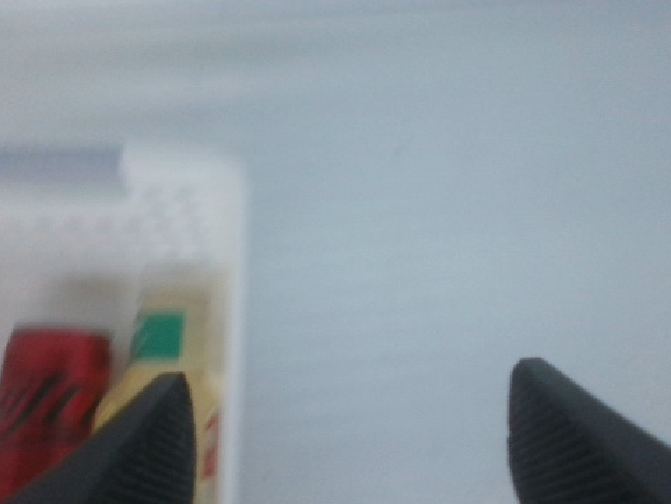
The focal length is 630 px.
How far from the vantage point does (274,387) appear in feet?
1.321

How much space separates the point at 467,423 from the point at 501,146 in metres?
0.204

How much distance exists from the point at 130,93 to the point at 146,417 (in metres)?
0.431

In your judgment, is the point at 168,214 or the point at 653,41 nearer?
the point at 168,214

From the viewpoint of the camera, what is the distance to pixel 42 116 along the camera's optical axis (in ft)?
1.553

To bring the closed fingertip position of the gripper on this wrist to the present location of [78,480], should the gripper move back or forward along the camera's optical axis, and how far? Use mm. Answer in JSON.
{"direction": "back", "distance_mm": 38}

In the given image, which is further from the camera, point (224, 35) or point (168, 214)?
point (224, 35)

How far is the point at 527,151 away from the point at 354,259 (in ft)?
0.508

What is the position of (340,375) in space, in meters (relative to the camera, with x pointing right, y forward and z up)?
(0.003, 0.406, -0.080)

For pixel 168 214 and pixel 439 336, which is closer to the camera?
pixel 168 214

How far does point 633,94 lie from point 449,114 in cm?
14.3

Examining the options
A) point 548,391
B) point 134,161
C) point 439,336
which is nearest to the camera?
point 548,391

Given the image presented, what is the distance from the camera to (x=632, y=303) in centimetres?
42.6

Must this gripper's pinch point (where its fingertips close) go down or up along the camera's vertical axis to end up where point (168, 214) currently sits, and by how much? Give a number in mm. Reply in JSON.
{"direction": "up", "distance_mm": 48}

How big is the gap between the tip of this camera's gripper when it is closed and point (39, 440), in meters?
0.261

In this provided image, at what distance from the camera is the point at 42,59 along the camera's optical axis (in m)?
0.491

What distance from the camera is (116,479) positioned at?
0.083 m

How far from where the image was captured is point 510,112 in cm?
47.9

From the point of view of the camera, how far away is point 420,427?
0.395 meters

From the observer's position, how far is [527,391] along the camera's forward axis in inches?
4.14

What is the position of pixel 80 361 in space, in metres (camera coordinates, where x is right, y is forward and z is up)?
(-0.134, 0.337, -0.058)

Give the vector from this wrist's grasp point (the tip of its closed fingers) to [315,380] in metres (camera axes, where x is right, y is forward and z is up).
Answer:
(-0.018, 0.286, -0.053)

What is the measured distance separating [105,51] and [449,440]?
0.382 m

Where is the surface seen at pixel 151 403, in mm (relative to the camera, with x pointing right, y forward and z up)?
(-29, 101, -24)

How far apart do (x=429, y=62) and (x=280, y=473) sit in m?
0.321

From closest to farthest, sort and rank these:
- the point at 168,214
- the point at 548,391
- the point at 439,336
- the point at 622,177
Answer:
the point at 548,391, the point at 168,214, the point at 439,336, the point at 622,177

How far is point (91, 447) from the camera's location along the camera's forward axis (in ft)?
0.295
